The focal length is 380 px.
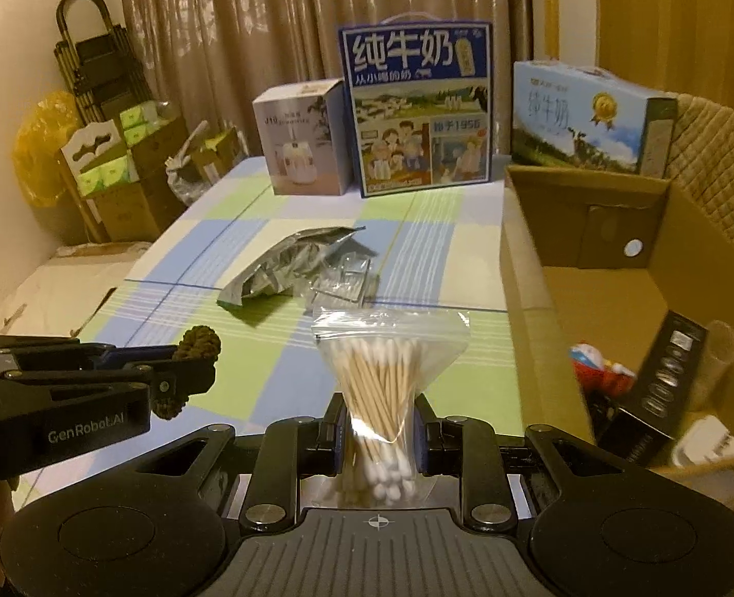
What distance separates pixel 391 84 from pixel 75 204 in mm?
1423

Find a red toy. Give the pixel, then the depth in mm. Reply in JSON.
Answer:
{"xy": [597, 366], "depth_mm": 269}

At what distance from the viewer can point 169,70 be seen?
1535mm

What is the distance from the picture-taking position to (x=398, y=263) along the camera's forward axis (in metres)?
0.480

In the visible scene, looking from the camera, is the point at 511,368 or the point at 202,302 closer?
the point at 511,368

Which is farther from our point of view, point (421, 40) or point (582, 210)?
point (421, 40)

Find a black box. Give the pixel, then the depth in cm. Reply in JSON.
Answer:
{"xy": [667, 371], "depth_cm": 20.8}

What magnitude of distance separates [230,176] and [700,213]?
838mm

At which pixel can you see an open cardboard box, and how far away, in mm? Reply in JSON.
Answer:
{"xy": [533, 283], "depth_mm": 252}

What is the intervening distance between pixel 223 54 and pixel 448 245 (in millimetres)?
1606

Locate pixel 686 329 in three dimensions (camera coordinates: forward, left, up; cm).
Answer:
(23.1, -25.6, -2.3)

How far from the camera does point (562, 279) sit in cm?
41.7

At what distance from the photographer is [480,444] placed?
80mm

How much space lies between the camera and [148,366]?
0.151 metres

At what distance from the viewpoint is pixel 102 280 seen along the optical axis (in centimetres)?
108.9

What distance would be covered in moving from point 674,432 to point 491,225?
1.306ft

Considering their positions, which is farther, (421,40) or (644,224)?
(421,40)

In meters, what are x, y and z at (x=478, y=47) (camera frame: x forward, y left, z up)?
(0.470, -0.162, 0.375)

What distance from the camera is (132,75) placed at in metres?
1.526

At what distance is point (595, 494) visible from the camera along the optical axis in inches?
2.15

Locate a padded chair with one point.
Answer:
(724,180)
